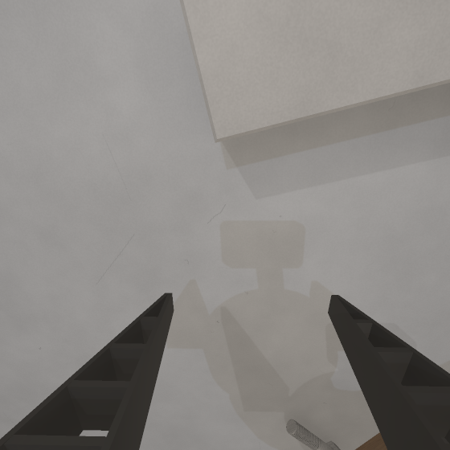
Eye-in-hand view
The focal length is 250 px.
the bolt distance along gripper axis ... 29 millimeters
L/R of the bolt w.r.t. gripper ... right
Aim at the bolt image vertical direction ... down
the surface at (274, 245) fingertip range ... 42 millimeters
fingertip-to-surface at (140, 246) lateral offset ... left: 60 millimeters
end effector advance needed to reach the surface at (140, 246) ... 38 millimeters
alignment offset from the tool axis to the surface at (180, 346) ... left: 43 millimeters, down: 71 millimeters
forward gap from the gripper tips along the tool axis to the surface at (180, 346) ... 39 millimeters
